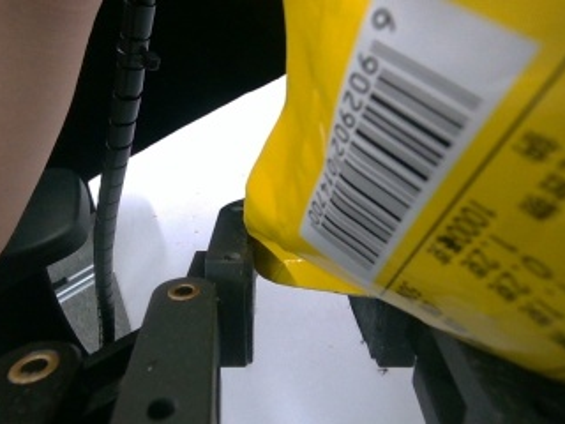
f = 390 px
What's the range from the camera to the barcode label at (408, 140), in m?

roughly 0.048 meters

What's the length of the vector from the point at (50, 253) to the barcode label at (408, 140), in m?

roughly 0.243 meters

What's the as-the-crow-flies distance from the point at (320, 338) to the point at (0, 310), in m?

roughly 0.236 meters

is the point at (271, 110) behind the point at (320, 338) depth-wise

yes

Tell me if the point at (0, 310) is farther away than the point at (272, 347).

yes

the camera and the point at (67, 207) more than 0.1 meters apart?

yes

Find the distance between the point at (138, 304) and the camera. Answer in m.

roughly 0.257 meters

